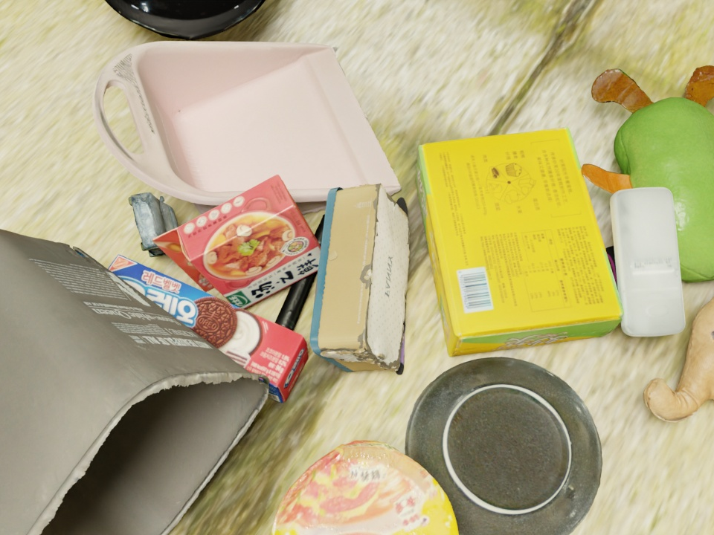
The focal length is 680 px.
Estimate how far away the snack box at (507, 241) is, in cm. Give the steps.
Edges: (501, 134), (536, 344)
Actual size across the line of sight ≈ 21.0 cm
Apparent size = √((536 − 501)² + (344 − 134)²) = 213 px
Distance = focal length × actual size / apparent size = 680 × 21.0 / 213 = 67.0 cm
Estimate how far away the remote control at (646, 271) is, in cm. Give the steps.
Edges: (641, 188), (654, 336)
Actual size across the line of sight ≈ 13.6 cm
Apparent size = √((654 − 641)² + (336 − 188)²) = 149 px
Distance = focal length × actual size / apparent size = 680 × 13.6 / 149 = 62.1 cm
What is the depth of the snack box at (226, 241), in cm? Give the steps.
Edges: (180, 267), (297, 204)
Actual size across the line of sight ≈ 12.3 cm
Apparent size = √((297 − 180)² + (267 − 204)²) = 133 px
Distance = focal length × actual size / apparent size = 680 × 12.3 / 133 = 62.9 cm
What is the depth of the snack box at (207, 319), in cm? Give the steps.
Edges: (116, 255), (291, 390)
Actual size across the line of sight ≈ 20.9 cm
Apparent size = √((291 − 116)² + (390 − 255)²) = 221 px
Distance = focal length × actual size / apparent size = 680 × 20.9 / 221 = 64.3 cm
